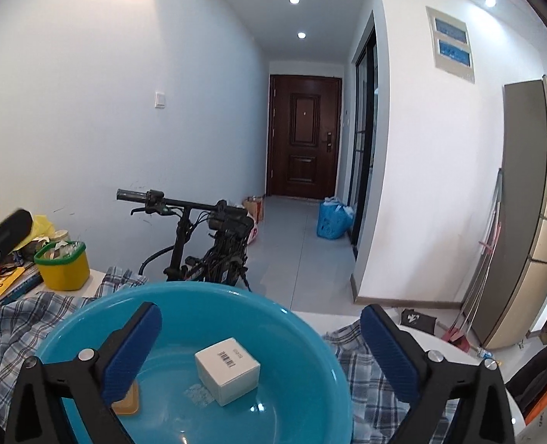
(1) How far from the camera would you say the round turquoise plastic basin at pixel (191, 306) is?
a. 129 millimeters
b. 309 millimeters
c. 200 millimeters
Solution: b
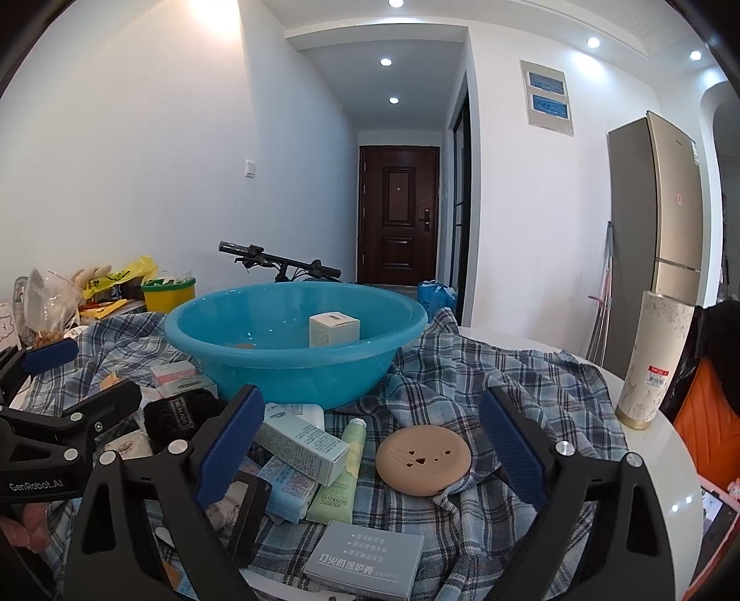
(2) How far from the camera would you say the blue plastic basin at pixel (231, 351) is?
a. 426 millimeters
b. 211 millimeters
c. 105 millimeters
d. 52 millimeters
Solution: b
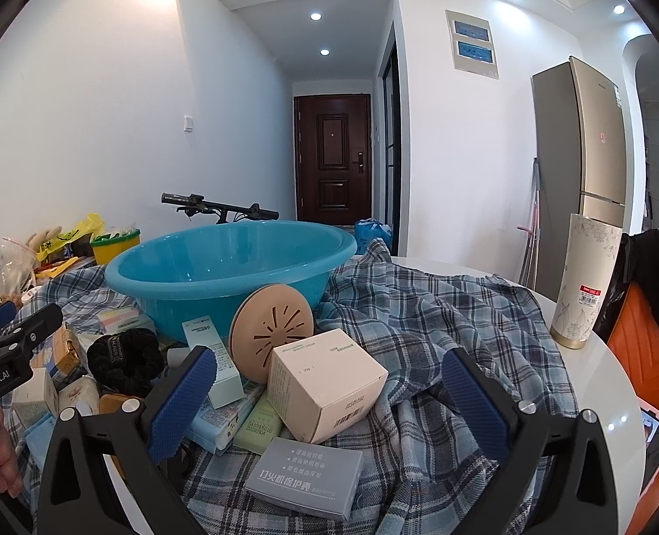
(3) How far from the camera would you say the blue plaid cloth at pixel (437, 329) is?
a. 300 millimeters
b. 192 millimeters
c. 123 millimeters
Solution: a
